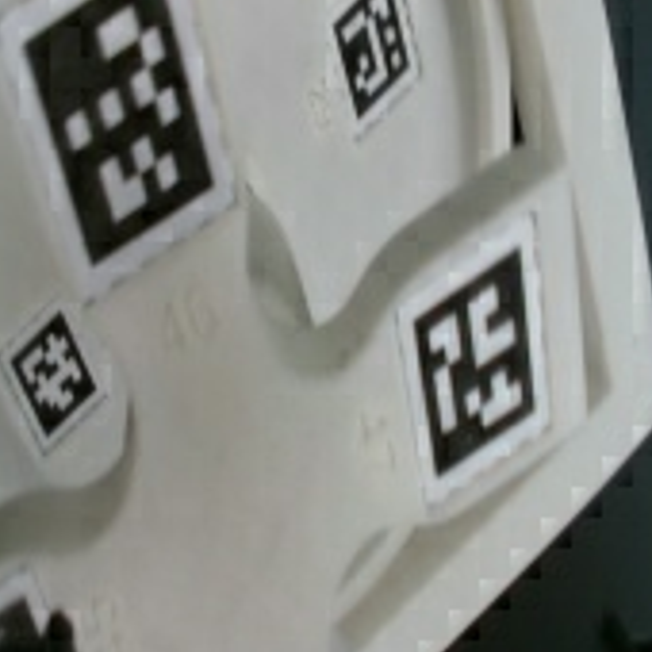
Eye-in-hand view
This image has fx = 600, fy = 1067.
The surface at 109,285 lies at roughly 93 millimetres from the camera.
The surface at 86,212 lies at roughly 90 millimetres from the camera.
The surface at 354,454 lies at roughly 109 millimetres from the camera.
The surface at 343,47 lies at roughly 202 millimetres from the camera.
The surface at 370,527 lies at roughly 113 millimetres from the camera.
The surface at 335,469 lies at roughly 109 millimetres from the camera.
